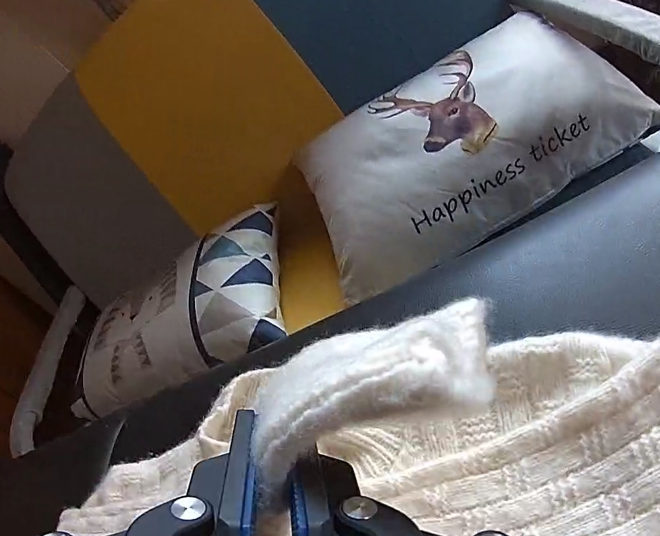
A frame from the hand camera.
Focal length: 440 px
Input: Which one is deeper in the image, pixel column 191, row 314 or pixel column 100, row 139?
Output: pixel column 100, row 139
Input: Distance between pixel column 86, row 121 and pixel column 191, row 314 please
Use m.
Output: 0.470 metres
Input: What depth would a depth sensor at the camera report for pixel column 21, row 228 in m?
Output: 0.924 metres
